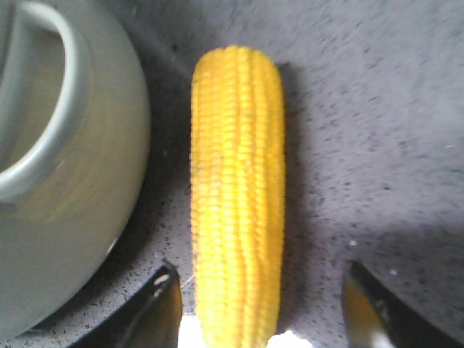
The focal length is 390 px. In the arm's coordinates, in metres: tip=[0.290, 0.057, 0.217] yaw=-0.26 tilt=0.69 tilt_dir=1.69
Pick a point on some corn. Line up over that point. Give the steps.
Corn: at (237, 156)
Going straight down, the gripper lands at: (316, 290)
Error right in the image ≈ -0.026 m
Error up in the image ≈ 0.062 m
Image right, in the arm's axes = (cos(yaw), sin(yaw)) = (cos(-0.26), sin(-0.26)) = (0.966, -0.257)
Image up, in the arm's axes = (-sin(yaw), cos(yaw)) = (0.257, 0.966)
Move = error right × image right + error up × image up = -0.026 × (0.966, -0.257) + 0.062 × (0.257, 0.966) = (-0.009, 0.067) m
Goal = tip + move = (0.290, 0.057) + (-0.009, 0.067) = (0.281, 0.124) m
Distance to move = √((-0.009)² + 0.067²) = 0.068 m
Already lined up (within 0.02 m)? 0.068 ≥ 0.02, so no
